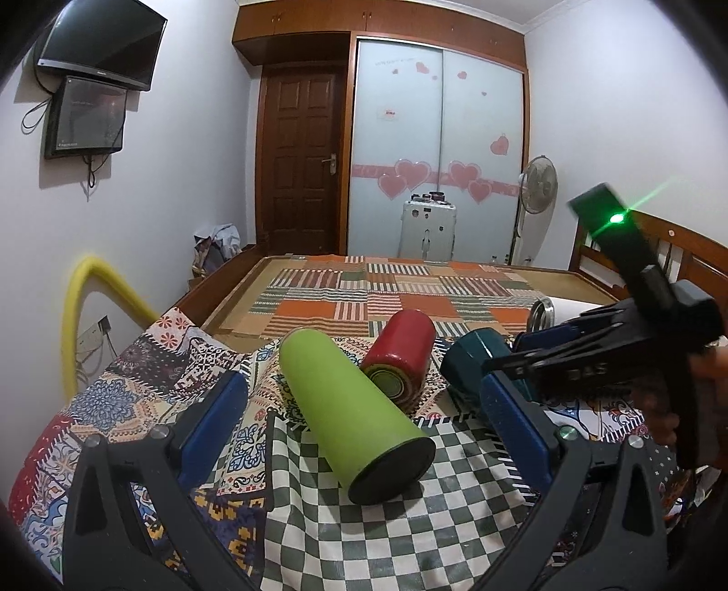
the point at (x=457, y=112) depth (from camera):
1.81 m
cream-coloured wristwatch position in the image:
not found
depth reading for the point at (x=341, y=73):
2.13 m
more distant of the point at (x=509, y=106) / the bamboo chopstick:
no bamboo chopstick in view
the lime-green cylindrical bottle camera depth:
0.16 m
